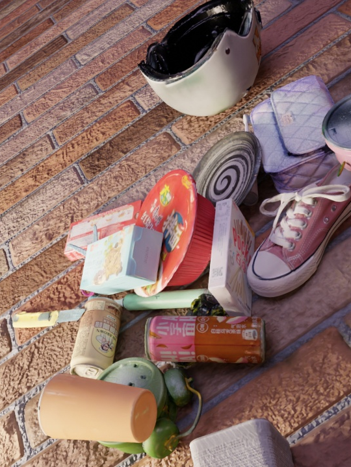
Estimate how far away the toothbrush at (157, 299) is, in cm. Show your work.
Edge pixels: (115, 299), (209, 293)
Real size parallel to the image plane ≈ 14.0 cm
Size in pixels = √((209 - 115)² + (299 - 293)²) = 94 px
Focal length ≈ 600 px
Depth = focal length · real size / size in pixels = 600 · 14.0 / 94 = 89.4 cm
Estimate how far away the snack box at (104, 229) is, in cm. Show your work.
Edge pixels: (64, 254), (141, 201)
Real size parallel to the image plane ≈ 16.6 cm
Size in pixels = √((141 - 64)² + (254 - 201)²) = 93 px
Depth = focal length · real size / size in pixels = 600 · 16.6 / 93 = 107.1 cm
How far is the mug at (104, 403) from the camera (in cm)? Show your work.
Edge pixels: (38, 405), (157, 411)
Real size parallel to the image plane ≈ 13.9 cm
Size in pixels = √((157 - 38)² + (411 - 405)²) = 119 px
Depth = focal length · real size / size in pixels = 600 · 13.9 / 119 = 70.1 cm
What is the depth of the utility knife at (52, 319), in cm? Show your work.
Edge pixels: (12, 320), (81, 316)
Real size parallel to the image plane ≈ 11.0 cm
Size in pixels = √((81 - 12)² + (320 - 316)²) = 69 px
Depth = focal length · real size / size in pixels = 600 · 11.0 / 69 = 95.7 cm
